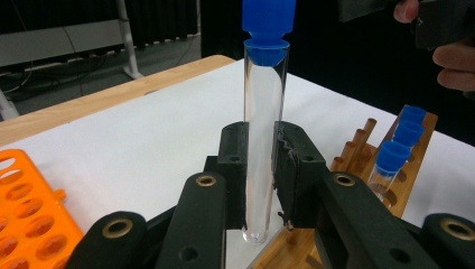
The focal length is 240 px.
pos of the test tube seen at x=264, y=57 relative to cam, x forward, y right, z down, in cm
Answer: (6.4, 0.7, -2.0)
